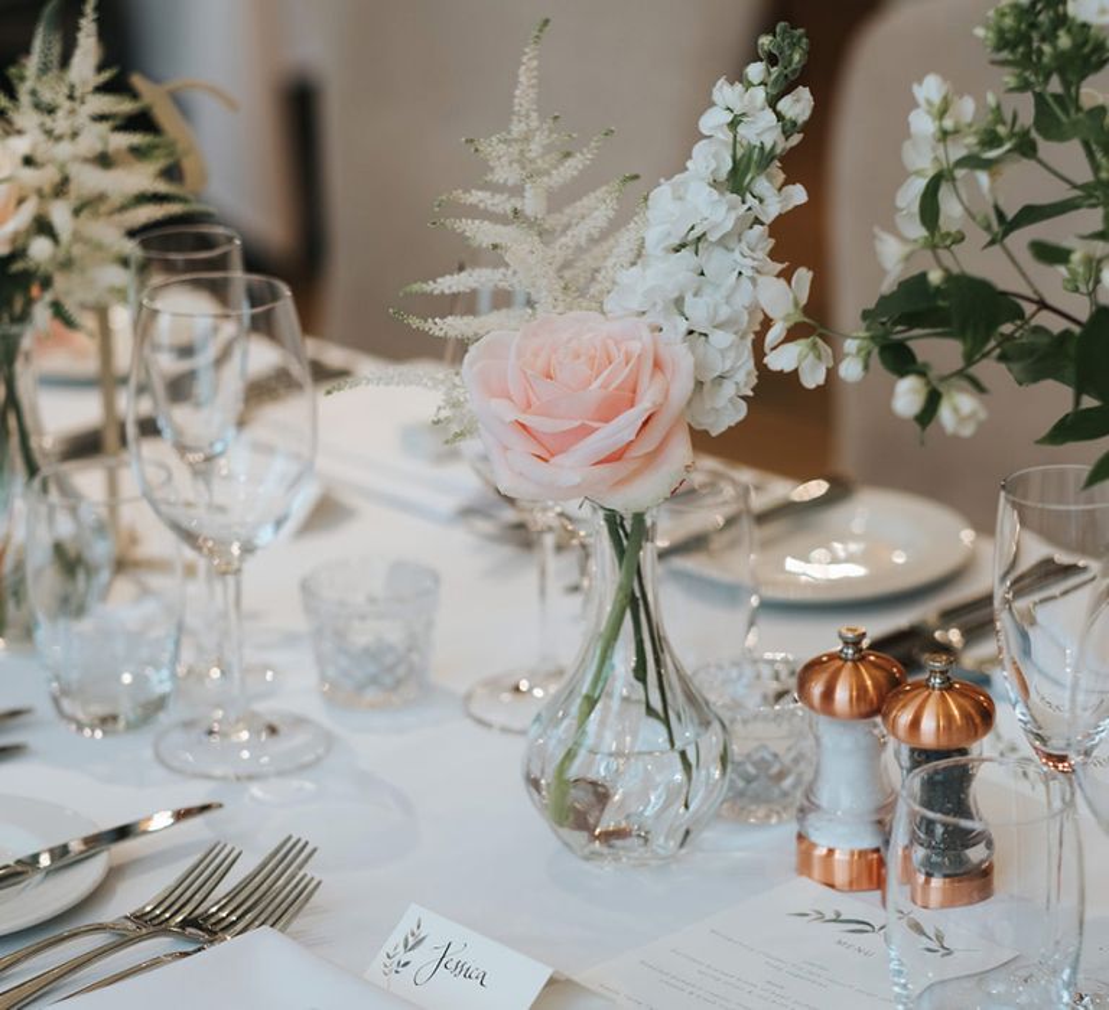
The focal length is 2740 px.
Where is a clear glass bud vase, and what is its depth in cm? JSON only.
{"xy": [625, 719], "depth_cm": 105.6}
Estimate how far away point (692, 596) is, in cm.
121.9
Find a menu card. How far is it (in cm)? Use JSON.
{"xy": [768, 957], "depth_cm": 100.3}
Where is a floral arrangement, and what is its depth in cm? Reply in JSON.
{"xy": [631, 342], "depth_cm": 96.6}
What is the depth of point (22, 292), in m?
1.298
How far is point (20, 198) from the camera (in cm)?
126.6
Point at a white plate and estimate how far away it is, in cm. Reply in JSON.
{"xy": [855, 549], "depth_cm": 139.2}
